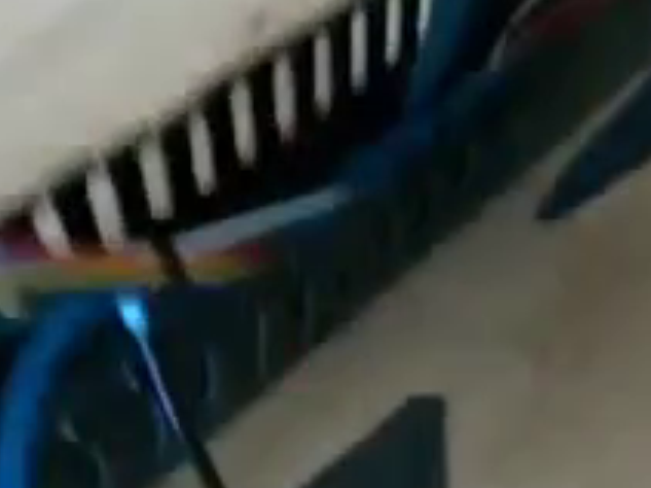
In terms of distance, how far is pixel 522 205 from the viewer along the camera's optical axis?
289 millimetres

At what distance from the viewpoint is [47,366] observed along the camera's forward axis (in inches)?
7.95

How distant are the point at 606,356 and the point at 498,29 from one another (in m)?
0.09

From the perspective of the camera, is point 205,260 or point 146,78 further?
point 146,78

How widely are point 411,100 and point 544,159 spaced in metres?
0.07

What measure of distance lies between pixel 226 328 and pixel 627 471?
106mm

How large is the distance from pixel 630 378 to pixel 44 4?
0.22 meters

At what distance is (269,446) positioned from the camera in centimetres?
25.0

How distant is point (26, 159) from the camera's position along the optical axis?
30.5cm

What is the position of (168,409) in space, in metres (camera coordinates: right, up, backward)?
(-0.033, -0.036, -0.224)

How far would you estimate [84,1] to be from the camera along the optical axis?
342 mm

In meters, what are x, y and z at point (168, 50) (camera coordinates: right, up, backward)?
(-0.048, 0.061, -0.328)

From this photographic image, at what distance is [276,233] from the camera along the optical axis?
0.22 m

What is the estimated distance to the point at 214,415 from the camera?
0.783 feet

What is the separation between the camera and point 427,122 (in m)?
0.25

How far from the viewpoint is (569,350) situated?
25.6 centimetres

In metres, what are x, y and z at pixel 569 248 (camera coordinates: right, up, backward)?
(0.069, -0.001, -0.277)

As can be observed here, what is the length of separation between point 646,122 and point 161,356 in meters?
0.12
